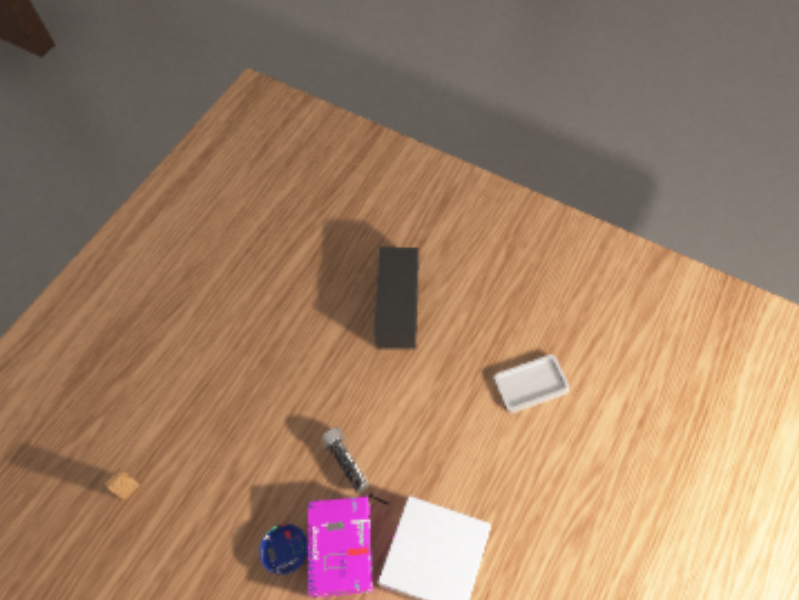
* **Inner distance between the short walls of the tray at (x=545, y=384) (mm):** 82 millimeters
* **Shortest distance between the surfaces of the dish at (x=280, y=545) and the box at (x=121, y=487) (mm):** 181 millimeters
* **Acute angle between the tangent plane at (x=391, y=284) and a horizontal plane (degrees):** 0 deg
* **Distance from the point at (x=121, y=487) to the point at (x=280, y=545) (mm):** 207 millimeters
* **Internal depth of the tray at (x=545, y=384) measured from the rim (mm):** 8 millimeters
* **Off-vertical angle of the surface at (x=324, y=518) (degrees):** 90 deg
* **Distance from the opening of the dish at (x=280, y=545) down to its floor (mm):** 14 millimeters
